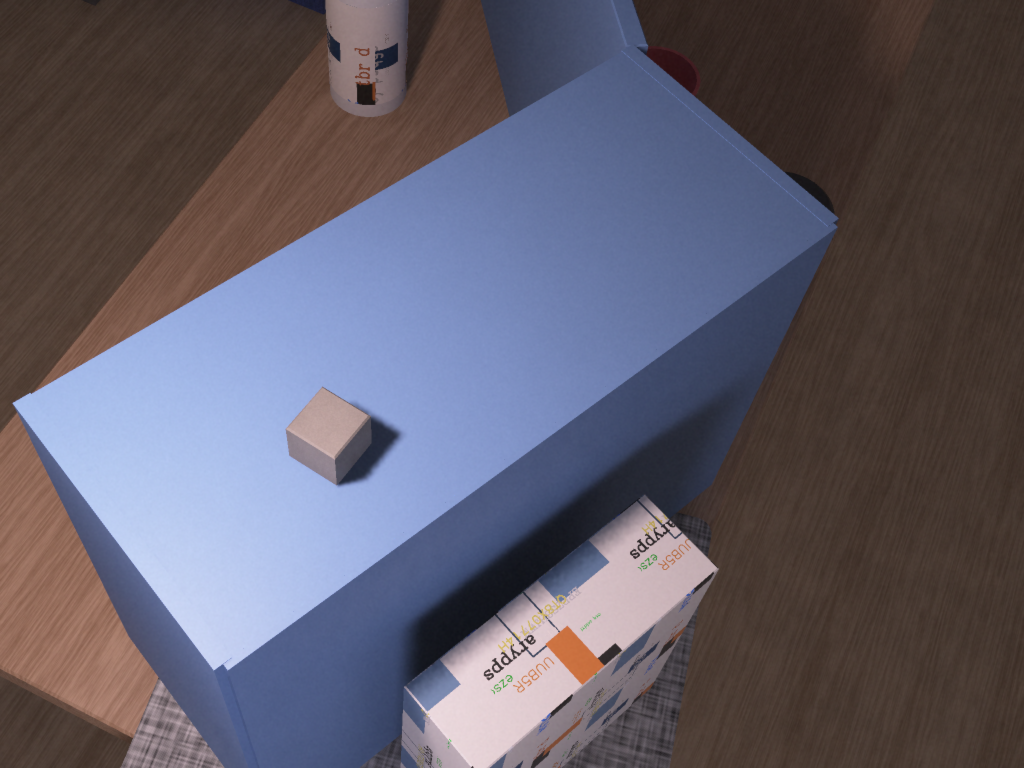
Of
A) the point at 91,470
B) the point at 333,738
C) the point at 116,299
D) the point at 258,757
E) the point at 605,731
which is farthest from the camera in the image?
the point at 116,299

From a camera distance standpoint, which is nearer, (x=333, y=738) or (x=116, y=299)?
(x=333, y=738)

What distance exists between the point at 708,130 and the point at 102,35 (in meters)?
1.990

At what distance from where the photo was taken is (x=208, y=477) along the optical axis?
0.574 m

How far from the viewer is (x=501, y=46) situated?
1127 mm

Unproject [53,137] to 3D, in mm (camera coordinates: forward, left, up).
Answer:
(2265, 833, 448)

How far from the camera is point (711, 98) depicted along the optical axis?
116.6 cm

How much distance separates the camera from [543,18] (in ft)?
3.120

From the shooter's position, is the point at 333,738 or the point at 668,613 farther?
the point at 333,738

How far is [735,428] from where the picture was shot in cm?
86.9

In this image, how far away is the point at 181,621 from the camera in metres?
0.536

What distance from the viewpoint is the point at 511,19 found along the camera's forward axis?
1070mm

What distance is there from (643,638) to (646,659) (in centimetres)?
7.4

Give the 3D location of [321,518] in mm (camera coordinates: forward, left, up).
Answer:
(568, 87, -61)

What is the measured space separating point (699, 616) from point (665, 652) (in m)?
1.137

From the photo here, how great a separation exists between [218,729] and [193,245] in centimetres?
47.2

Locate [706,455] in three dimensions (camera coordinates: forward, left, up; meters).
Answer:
(0.867, -0.135, -0.050)

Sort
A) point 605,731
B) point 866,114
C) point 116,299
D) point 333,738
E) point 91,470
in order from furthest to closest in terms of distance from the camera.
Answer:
point 866,114, point 116,299, point 605,731, point 333,738, point 91,470

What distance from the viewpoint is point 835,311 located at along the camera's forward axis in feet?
7.256

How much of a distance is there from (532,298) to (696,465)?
0.273 meters

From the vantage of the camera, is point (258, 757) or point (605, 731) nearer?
point (258, 757)

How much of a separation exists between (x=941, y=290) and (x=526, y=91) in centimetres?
143.8

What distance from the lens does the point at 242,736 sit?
0.616 metres
